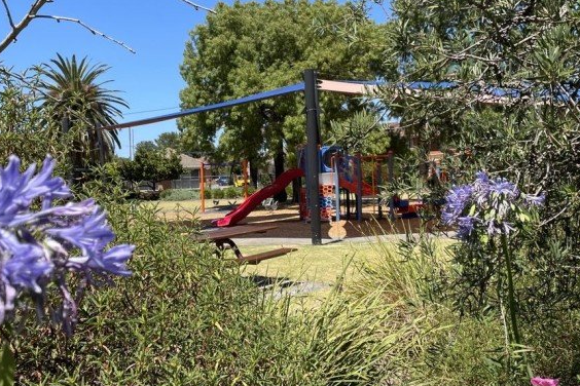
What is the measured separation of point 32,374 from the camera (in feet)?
7.57

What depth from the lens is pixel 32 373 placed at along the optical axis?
7.57 ft

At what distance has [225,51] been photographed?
2557cm

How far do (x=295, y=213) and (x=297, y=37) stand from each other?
7365mm

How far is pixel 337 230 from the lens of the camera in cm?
1340

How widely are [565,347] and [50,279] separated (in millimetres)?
3135

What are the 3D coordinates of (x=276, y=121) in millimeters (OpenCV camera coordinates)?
(-554, -2861, 24677)

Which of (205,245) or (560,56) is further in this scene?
(205,245)

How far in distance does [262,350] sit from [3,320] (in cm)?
181

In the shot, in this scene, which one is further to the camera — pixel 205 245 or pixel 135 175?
pixel 135 175

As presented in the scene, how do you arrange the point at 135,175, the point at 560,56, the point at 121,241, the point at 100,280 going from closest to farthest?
the point at 100,280 → the point at 560,56 → the point at 121,241 → the point at 135,175

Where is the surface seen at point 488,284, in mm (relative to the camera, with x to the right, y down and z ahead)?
(948, 437, 2976)

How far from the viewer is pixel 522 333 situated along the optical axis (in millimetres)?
3444

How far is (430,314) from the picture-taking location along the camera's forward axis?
172 inches

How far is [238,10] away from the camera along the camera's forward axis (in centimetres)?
2575

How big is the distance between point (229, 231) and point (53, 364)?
545 centimetres

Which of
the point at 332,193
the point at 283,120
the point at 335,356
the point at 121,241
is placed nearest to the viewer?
the point at 121,241

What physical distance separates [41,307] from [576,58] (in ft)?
7.44

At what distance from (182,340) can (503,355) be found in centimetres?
135

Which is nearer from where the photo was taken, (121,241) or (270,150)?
(121,241)

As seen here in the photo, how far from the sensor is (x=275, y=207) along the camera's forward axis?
24.5 m

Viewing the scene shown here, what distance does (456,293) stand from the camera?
2976mm

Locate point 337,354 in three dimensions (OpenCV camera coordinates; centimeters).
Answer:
(26, 88, 341)
